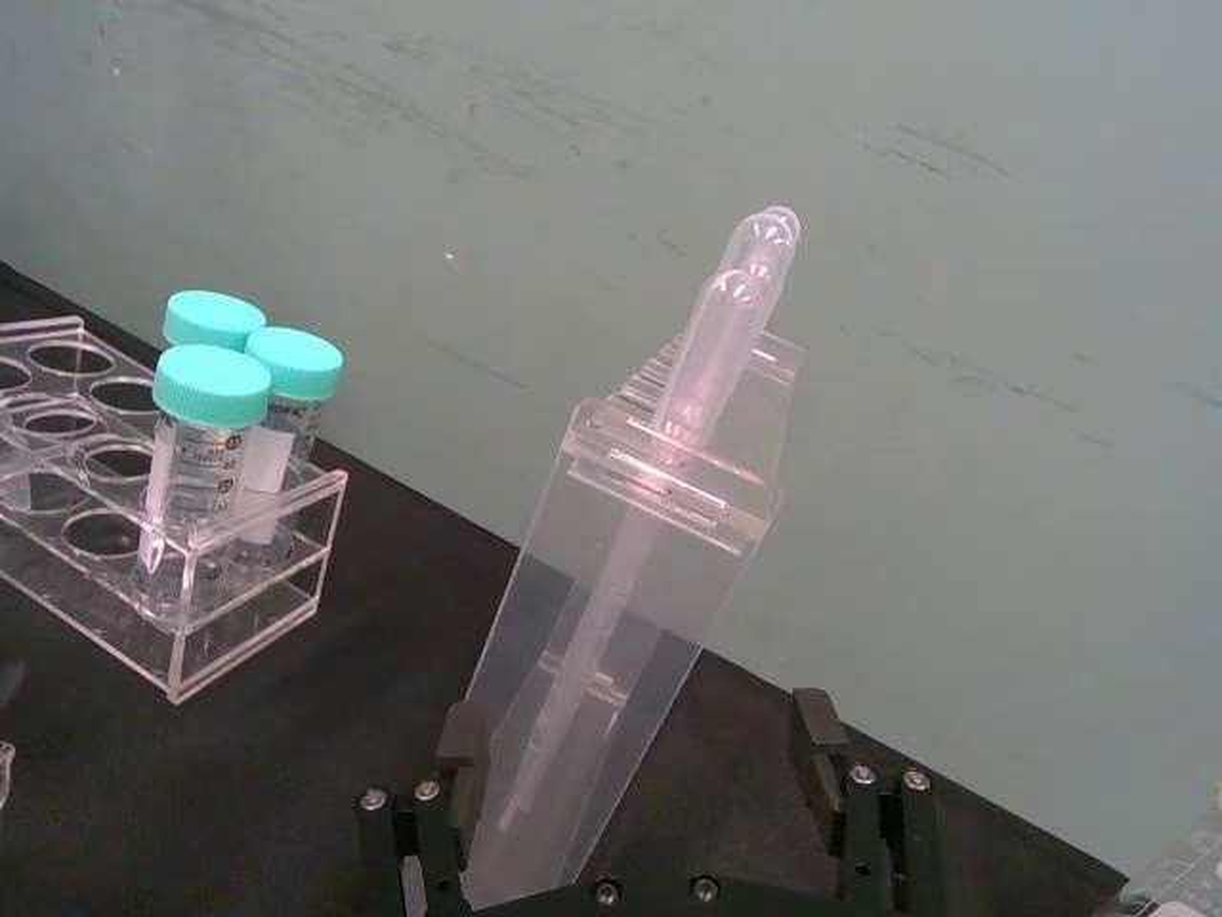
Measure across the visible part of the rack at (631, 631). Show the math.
True size ≈ 4.4 cm
Edges: (512, 578), (700, 648)
Apparent size = √((700 - 512)² + (648 - 578)²) = 201 px
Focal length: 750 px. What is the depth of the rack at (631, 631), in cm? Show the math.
Depth = focal length · true size / apparent size = 750 · 4.4 / 201 = 16.4 cm
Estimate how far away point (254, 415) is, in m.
0.246
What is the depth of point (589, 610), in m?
0.164
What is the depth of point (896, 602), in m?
0.654
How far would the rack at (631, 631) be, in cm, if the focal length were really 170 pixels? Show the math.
Depth = focal length · true size / apparent size = 170 · 4.4 / 201 = 3.7 cm
